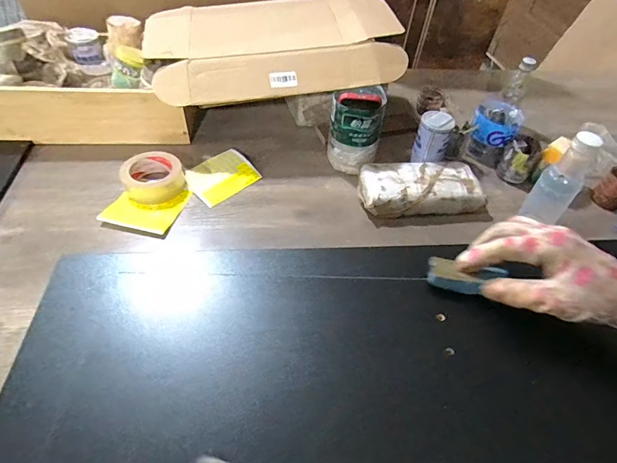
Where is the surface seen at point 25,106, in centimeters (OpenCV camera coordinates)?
(-56.1, -24.8, 79.1)

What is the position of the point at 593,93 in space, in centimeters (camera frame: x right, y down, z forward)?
(88.7, -43.0, 115.6)

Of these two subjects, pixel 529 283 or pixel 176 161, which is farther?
pixel 176 161

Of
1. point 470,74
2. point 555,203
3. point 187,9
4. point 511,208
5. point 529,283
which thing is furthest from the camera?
point 470,74

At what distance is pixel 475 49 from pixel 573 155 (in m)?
0.733

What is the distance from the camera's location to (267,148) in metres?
0.876

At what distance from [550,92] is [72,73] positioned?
1.412 meters

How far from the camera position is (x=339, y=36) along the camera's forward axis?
2.605 feet

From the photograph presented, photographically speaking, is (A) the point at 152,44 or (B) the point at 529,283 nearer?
(B) the point at 529,283

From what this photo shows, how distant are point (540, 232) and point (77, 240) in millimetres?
681

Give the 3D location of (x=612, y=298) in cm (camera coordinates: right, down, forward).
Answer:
(22.8, 5.0, 27.8)

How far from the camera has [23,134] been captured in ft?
2.702

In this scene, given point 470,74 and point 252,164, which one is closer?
point 252,164

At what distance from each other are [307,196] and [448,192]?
0.899ft

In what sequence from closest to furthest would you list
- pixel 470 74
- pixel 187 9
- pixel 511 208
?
pixel 511 208
pixel 187 9
pixel 470 74

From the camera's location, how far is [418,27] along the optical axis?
111.0 cm

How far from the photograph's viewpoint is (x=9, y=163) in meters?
0.796

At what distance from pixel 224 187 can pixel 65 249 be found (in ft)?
0.944

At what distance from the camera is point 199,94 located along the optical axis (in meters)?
0.745

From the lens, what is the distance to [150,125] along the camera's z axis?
2.696 feet

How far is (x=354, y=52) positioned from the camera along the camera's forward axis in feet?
2.512

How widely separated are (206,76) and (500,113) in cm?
61.5

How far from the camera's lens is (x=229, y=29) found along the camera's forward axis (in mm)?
824
